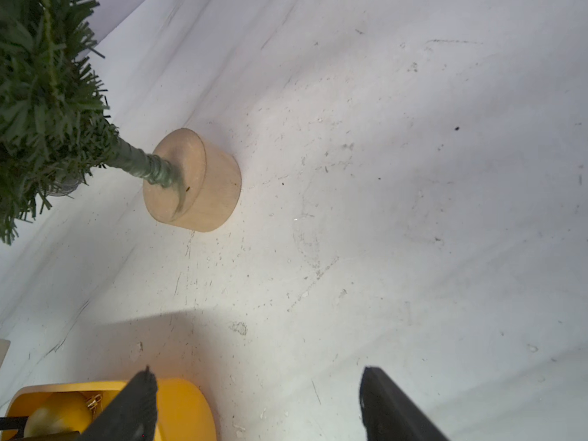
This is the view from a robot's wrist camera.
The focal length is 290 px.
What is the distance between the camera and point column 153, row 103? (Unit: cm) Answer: Approximately 34.3 centimeters.
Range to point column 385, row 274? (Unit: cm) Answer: Approximately 20.0 centimeters.
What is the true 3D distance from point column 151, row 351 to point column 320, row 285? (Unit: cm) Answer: Approximately 18.9 centimeters.
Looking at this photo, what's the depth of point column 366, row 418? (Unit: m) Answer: Approximately 0.095 meters.
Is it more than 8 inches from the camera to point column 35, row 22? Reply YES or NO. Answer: NO.
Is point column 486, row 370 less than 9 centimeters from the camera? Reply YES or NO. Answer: NO.
